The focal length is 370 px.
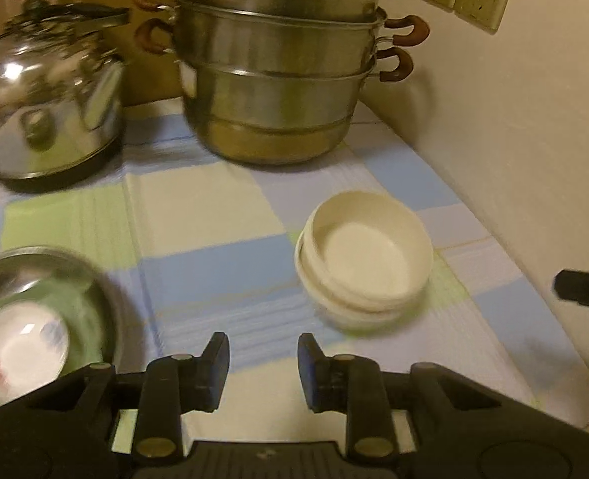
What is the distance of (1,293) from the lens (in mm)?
291

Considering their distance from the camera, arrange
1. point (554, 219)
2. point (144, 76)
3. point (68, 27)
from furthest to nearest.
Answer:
point (144, 76)
point (554, 219)
point (68, 27)

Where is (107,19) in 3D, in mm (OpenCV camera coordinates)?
(-239, -293, 382)

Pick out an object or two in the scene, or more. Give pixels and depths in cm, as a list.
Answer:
- steel kettle [51, 99]: 35.7 cm
- large steel steamer pot [280, 69]: 39.6 cm
- small white patterned bowl [18, 351]: 27.0 cm
- steel bowl [94, 313]: 30.4 cm
- checked tablecloth [200, 214]: 43.7 cm

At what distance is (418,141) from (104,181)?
512 millimetres

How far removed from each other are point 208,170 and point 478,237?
0.393 meters

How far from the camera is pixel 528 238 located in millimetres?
453

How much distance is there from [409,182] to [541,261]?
0.767 feet

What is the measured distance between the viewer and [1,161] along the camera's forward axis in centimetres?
37.3

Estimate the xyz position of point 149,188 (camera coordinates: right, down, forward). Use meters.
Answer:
(-0.187, -0.068, 0.455)

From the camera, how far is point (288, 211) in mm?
462

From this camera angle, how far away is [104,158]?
0.461m

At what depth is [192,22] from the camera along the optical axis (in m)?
0.378

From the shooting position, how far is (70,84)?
1.185ft

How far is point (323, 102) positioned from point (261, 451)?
17.30 inches

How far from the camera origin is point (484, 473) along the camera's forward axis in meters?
0.048

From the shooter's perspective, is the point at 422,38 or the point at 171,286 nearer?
the point at 171,286

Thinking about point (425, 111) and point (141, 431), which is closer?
point (141, 431)
